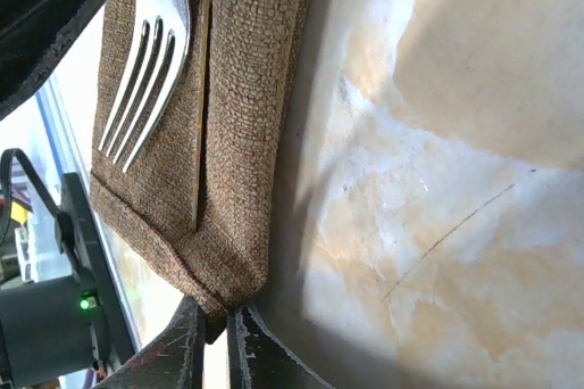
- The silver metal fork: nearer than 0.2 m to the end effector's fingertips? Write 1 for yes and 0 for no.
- 1
